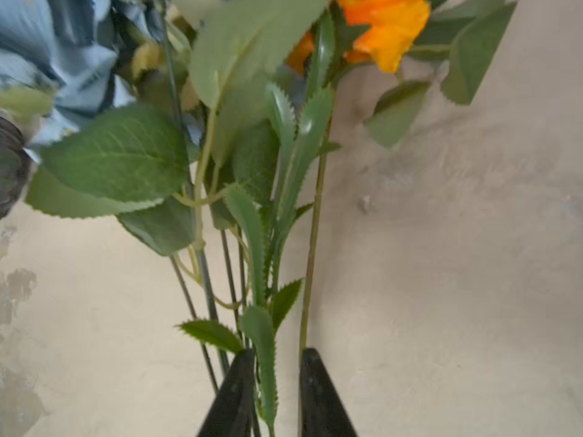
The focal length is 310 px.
**Of the point at (567, 325) and the point at (156, 185), which has the smaller depth?**
the point at (156, 185)

**I need to know: is the point at (462, 83) over 21 cm from the camera? True or false?**
false

**Ranking the point at (502, 390) and the point at (397, 171) by distance from the camera, which comes out farther?**
the point at (397, 171)

**What's the distance from my viewpoint to the point at (546, 90)? Measure in cm.**
roughly 14.5 cm

